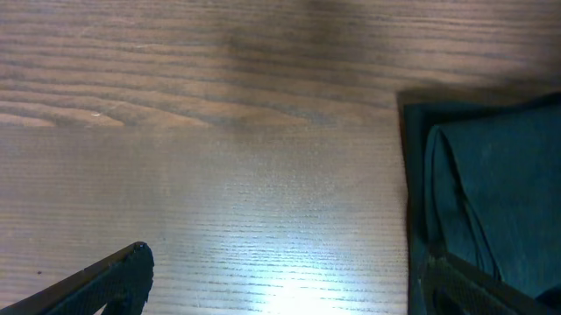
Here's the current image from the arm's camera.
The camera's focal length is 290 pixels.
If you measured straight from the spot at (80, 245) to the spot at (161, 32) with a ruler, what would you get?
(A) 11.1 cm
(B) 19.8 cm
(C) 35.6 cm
B
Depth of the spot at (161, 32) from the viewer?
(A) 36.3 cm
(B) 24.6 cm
B
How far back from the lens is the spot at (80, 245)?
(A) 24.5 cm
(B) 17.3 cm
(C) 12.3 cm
A
